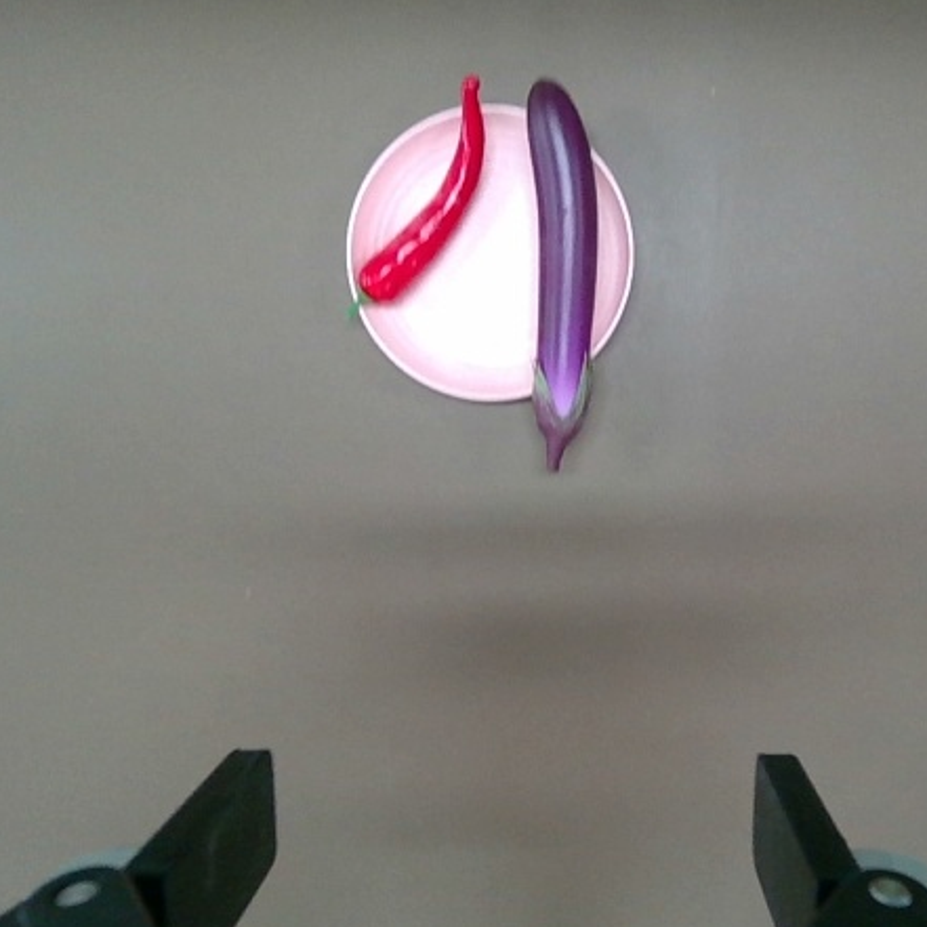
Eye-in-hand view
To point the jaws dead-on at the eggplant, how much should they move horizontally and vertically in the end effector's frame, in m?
right: 0.003 meters / up: 0.170 meters

